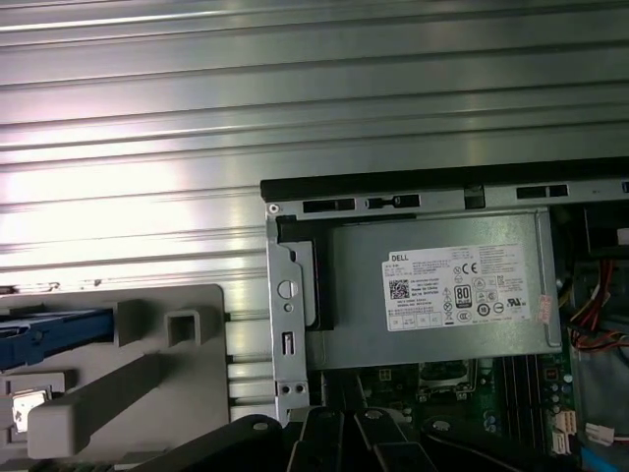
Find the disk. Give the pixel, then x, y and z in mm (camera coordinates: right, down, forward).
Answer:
[48,335], at (-173, 62, 250)

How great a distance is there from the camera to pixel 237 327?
0.367 metres

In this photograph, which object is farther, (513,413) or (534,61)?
(534,61)

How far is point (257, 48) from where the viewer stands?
38.2 centimetres

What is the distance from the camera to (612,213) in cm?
21.3

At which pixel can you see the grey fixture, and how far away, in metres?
(167, 339), 0.322 metres

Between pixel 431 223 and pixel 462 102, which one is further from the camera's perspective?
pixel 462 102

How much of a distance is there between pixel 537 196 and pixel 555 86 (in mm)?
248

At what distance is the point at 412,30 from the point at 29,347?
41.0cm

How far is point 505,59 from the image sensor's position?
1.243ft

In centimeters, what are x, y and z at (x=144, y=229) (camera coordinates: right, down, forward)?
(-16.3, -1.1, 37.3)

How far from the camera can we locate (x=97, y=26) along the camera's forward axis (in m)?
0.385

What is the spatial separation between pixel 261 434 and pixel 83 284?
1.134 ft

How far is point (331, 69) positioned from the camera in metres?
0.380

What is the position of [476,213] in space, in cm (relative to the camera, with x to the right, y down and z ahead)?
(8.7, -1.5, 20.9)

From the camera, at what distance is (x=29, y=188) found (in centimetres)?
37.7

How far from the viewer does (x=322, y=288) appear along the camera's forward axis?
0.200 meters

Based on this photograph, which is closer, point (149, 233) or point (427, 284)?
point (427, 284)

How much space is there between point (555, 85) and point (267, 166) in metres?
0.294
